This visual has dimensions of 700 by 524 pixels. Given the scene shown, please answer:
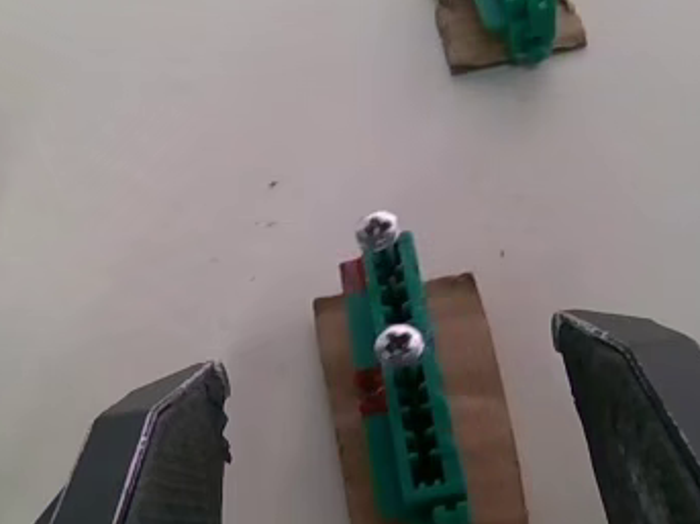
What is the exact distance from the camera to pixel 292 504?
103 millimetres

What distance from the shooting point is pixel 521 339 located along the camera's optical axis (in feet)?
0.373

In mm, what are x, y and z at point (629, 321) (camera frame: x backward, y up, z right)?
(-105, -8, 37)

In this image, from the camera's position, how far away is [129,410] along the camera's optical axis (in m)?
0.094

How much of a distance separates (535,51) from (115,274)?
3.28 inches

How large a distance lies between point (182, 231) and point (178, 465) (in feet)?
0.170

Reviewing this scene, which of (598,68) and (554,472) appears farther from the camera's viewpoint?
(598,68)

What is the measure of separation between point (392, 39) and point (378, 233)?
2.29 inches

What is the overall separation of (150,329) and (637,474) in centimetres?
7.4

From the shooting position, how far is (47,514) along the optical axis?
7.0 cm

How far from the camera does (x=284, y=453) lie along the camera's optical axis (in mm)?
108

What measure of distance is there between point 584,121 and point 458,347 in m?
0.051

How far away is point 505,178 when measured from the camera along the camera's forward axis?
13.4 cm

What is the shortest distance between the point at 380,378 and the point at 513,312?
23 mm

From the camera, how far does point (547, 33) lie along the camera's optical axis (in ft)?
0.475

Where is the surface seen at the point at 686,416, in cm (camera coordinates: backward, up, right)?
(-7.1, -1.4, 3.0)

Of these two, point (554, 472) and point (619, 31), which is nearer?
point (554, 472)

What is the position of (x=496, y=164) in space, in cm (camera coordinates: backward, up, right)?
(-13.6, 1.6, 2.4)

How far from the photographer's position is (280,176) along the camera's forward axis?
5.50 inches

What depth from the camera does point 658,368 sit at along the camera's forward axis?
8.3cm
